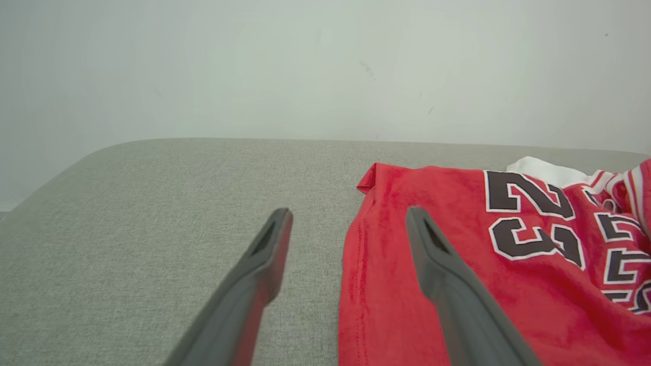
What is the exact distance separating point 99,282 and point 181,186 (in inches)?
4.91

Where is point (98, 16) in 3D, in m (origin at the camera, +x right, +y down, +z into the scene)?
(-0.424, -0.310, 0.522)

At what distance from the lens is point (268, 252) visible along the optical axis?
0.08 meters

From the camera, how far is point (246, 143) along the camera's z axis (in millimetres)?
423

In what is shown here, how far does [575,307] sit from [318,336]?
176 millimetres

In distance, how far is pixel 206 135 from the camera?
647 millimetres

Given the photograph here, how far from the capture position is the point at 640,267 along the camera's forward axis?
0.19 m

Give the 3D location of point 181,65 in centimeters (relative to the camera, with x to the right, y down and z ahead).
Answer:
(-28.6, -23.3, 57.0)

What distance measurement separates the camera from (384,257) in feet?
0.74

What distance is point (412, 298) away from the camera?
0.662 feet

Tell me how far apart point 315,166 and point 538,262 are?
0.789ft

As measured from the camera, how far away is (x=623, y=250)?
19.8 centimetres

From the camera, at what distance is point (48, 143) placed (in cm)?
66.1

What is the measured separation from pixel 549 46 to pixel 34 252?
0.81 metres

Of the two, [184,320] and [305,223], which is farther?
[305,223]

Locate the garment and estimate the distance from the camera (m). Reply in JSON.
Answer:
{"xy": [522, 298], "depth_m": 0.196}

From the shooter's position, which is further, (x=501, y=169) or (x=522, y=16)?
(x=522, y=16)

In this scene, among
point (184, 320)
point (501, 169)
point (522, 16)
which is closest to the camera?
point (184, 320)
